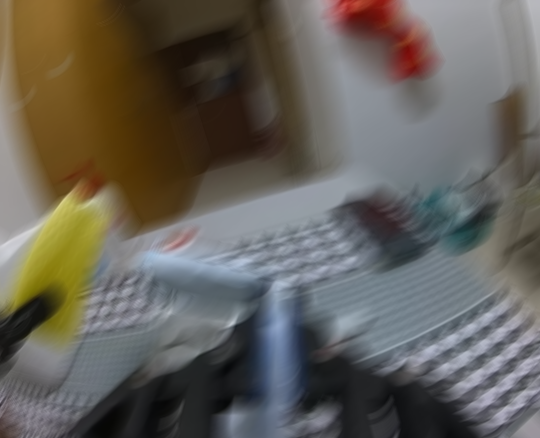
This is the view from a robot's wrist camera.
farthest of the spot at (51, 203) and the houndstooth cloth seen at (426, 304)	the spot at (51, 203)
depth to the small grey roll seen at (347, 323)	22 cm
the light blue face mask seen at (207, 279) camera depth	12 cm
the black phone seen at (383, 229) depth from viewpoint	32 cm
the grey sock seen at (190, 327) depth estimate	24 cm
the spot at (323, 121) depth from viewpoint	145 cm
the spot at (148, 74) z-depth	217 cm
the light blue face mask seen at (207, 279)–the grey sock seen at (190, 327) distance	15 cm
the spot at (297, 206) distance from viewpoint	46 cm
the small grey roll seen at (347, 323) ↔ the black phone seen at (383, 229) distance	16 cm
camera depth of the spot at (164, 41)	288 cm
